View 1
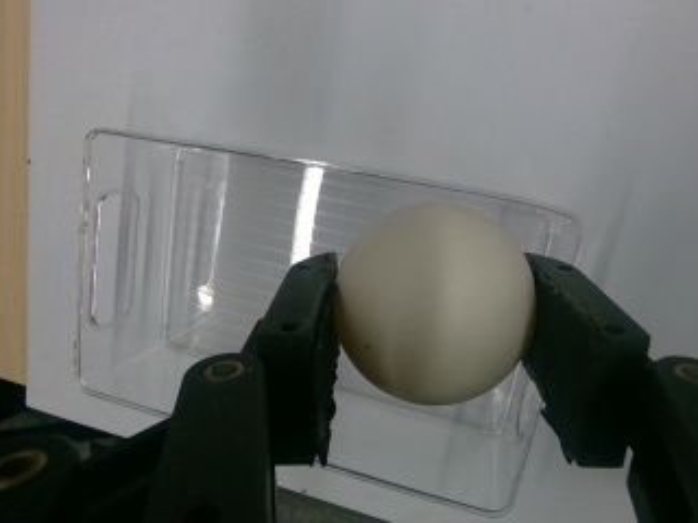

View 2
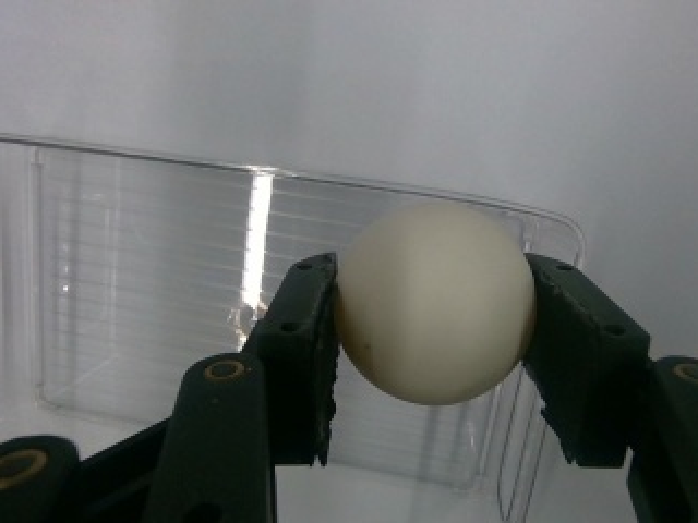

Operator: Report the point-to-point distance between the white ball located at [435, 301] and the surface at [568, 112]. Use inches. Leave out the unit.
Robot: 6.8
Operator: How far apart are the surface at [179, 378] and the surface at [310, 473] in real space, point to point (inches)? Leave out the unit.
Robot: 3.6
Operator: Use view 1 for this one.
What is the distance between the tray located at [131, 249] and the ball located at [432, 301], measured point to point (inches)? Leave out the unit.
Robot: 13.5
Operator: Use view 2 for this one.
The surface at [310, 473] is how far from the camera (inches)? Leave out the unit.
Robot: 10.6
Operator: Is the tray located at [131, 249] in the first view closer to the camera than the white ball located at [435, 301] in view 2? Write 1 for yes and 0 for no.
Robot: 0
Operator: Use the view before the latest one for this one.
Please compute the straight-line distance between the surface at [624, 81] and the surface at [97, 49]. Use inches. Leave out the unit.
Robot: 13.5
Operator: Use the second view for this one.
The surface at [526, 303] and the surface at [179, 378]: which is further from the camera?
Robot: surface at [179, 378]
